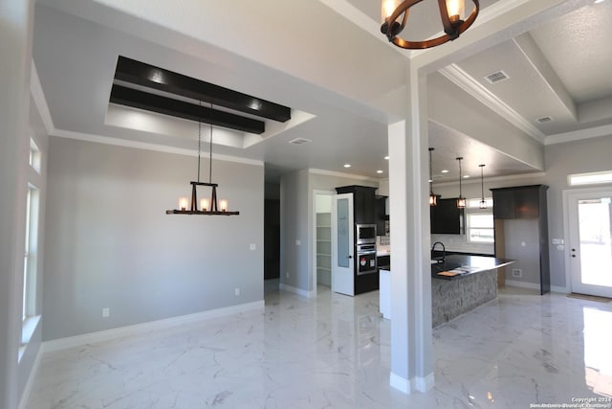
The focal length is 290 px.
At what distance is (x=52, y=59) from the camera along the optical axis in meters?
2.20

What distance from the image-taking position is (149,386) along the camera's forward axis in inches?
113

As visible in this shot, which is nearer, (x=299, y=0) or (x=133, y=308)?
(x=299, y=0)

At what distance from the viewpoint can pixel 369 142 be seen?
14.6ft

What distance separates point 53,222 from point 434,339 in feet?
17.0

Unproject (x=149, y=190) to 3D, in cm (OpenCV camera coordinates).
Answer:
(-237, -22, 446)

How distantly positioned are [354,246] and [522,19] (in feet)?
16.0

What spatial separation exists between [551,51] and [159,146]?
17.9ft

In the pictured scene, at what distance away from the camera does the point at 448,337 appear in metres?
4.03

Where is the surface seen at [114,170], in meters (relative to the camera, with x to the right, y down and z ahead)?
(-2.73, -0.49, 4.18)

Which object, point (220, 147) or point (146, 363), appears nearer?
point (146, 363)

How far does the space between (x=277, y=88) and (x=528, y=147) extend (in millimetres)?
5766

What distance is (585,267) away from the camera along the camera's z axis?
6105mm

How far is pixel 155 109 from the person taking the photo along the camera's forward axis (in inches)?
133

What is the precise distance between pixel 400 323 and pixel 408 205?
1097 millimetres

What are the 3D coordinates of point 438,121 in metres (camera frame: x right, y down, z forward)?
(1.53, -0.96, 3.41)

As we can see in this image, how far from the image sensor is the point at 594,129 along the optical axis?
19.1ft

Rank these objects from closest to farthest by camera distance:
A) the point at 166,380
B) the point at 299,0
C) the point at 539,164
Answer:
1. the point at 299,0
2. the point at 166,380
3. the point at 539,164

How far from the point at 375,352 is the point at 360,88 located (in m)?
3.03

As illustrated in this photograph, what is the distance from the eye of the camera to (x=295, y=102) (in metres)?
2.83

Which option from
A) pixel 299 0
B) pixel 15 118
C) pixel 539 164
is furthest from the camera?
pixel 539 164

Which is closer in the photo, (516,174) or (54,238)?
(54,238)

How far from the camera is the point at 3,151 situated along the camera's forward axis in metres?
1.04
